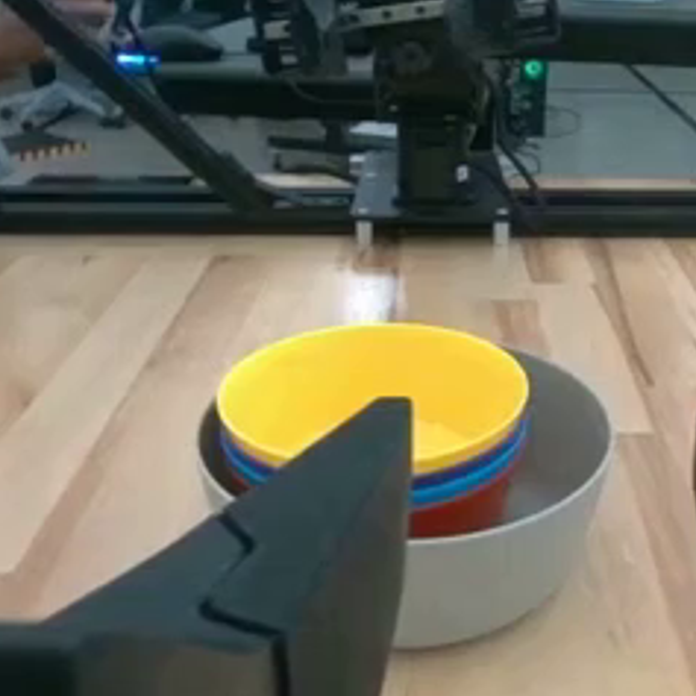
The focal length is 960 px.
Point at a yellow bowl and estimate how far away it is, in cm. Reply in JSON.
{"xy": [324, 371], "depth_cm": 39.2}
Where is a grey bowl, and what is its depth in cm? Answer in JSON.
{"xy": [486, 577], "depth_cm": 30.2}
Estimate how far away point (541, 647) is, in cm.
34.3
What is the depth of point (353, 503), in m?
0.078
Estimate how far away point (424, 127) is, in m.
0.739
